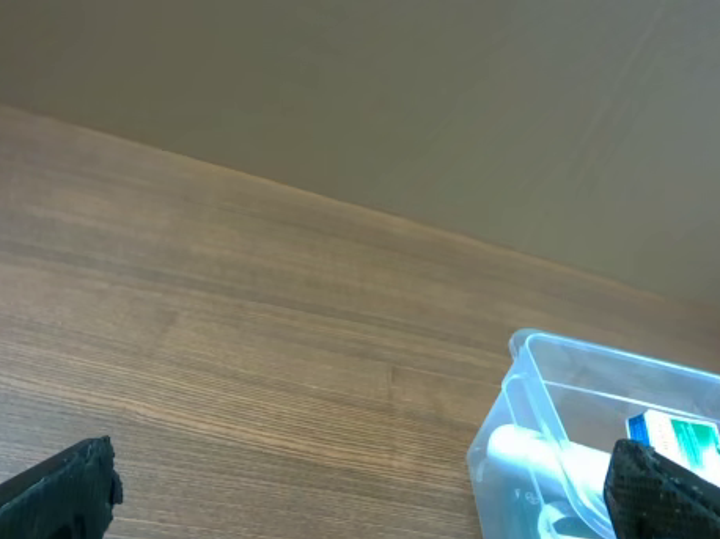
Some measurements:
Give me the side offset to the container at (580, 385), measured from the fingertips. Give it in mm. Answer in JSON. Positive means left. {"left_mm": -135}
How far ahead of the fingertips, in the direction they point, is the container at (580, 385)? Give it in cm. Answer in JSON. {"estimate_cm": 18.6}
